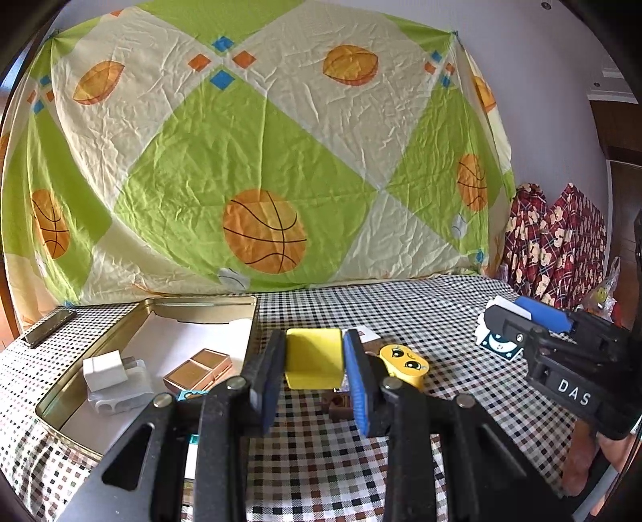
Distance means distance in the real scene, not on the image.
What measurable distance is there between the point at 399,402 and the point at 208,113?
0.482 metres

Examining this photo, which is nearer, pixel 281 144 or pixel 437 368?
pixel 437 368

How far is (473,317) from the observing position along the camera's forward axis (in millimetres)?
372

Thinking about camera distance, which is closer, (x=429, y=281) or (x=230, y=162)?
(x=230, y=162)

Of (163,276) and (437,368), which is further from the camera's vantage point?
(163,276)

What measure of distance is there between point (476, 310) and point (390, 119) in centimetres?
43.2

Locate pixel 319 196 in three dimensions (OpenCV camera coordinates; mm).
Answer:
(10, -145, 444)

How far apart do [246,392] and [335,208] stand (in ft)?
1.390

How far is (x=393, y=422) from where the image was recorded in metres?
0.062

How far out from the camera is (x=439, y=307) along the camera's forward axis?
423mm

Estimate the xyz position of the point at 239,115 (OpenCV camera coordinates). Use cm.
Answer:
(-13.4, -28.6, 36.1)

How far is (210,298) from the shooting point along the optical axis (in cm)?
35.2

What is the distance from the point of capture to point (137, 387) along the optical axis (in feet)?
0.581

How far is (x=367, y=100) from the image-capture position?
413mm

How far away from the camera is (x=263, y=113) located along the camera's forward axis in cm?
37.2

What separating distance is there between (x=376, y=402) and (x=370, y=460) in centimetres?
13.2

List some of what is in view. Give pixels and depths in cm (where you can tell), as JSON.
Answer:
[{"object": "gold tin", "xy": [253, 321], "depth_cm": 27.8}, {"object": "dark phone", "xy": [48, 327]}, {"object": "brown tile", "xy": [199, 366], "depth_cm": 23.1}, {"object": "yellow box", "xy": [314, 357], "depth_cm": 11.4}, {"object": "yellow face toy", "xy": [403, 361], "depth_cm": 23.0}, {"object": "white charger", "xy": [106, 368]}]

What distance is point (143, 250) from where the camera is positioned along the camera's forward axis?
1.304ft
